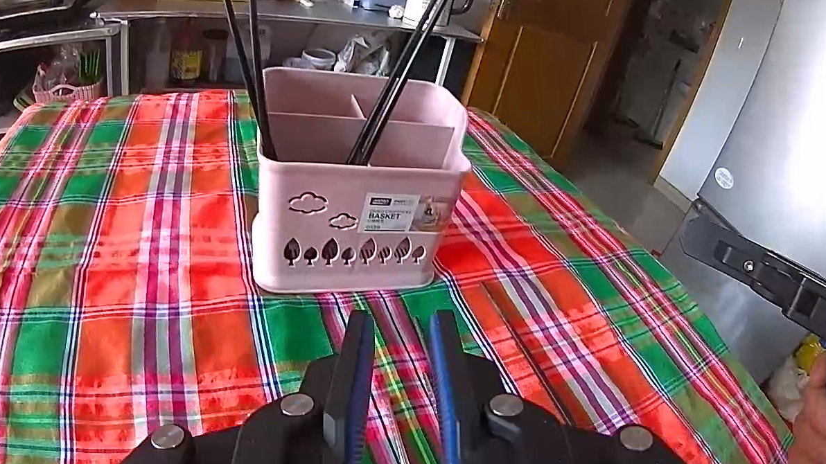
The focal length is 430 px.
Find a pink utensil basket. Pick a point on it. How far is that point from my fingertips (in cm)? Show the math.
Where the fingertips would meet: pixel (405, 323), depth: about 13.1 cm
Pink utensil basket: pixel (332, 226), depth: about 29.0 cm
Forward = object depth - fingertip depth = 29.0 - 13.1 = 15.9 cm
Right of the fingertips: about -5.0 cm
Down from the fingertips: about -2.6 cm
Distance = sqrt(forward^2 + right^2 + down^2) = sqrt(15.9^2 + (-5.0)^2 + (-2.6)^2) = 16.9 cm
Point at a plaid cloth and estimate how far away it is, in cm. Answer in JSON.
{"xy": [89, 304], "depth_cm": 23.7}
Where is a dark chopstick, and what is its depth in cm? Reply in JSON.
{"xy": [374, 110], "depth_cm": 29.3}
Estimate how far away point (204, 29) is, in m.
1.250
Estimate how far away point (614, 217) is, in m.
2.163
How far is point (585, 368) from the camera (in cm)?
30.7
